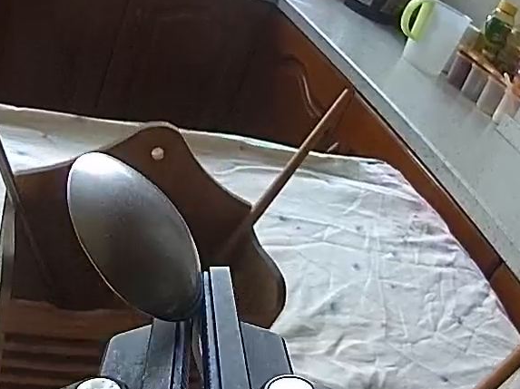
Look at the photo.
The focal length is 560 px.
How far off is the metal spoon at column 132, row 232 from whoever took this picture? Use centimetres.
About 9.6 cm.
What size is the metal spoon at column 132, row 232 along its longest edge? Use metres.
About 0.036 m.
